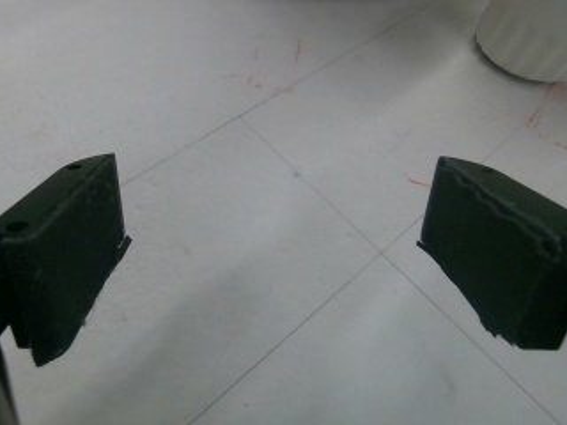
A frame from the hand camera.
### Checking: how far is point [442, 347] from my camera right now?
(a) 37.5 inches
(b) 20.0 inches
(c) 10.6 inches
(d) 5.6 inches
(d)

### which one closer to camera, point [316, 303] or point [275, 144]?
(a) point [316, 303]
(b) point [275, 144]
(a)

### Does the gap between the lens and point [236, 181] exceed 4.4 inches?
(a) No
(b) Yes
(b)

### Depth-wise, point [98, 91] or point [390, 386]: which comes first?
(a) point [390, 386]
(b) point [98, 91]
(a)

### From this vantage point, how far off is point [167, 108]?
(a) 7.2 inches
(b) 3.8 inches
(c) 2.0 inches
(a)

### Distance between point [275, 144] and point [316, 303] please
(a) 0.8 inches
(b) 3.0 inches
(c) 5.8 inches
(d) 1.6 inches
(b)

